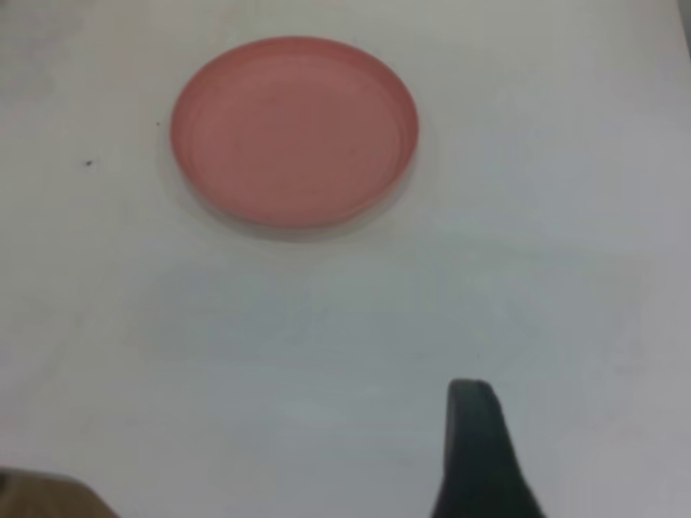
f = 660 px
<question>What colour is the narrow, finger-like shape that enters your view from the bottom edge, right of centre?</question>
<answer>It is black or very dark grey.</answer>
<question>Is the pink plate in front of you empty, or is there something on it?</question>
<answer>The pink plate is empty.</answer>
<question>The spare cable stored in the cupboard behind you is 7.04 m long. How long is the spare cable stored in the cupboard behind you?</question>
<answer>7.04 m long</answer>
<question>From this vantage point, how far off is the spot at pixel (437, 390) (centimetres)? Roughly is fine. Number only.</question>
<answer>45</answer>
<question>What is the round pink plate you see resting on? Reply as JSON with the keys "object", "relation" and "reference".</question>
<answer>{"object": "pink plate", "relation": "on", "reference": "whitish flat surface"}</answer>
